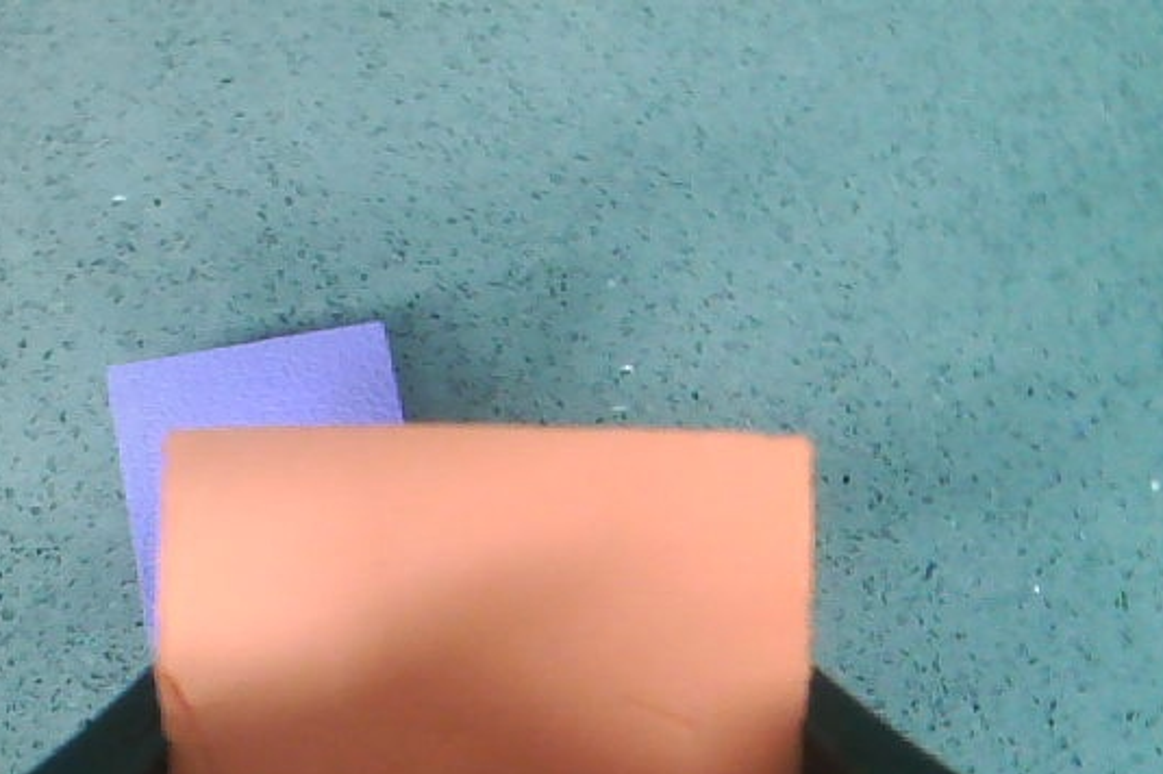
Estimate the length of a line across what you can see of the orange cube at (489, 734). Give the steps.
Physical size ≈ 5.8 cm
Opposite edges: (165, 732), (800, 736)
Apparent size = √((800 - 165)² + (736 - 732)²) = 635 px
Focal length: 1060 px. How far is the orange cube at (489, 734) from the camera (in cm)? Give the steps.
Depth = focal length · physical size / apparent size = 1060 · 5.8 / 635 = 9.7 cm
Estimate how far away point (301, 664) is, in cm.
9.8
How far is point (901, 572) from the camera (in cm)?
28.6
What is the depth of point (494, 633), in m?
0.098
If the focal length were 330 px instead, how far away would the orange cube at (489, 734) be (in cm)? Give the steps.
Depth = focal length · physical size / apparent size = 330 · 5.8 / 635 = 3.0 cm
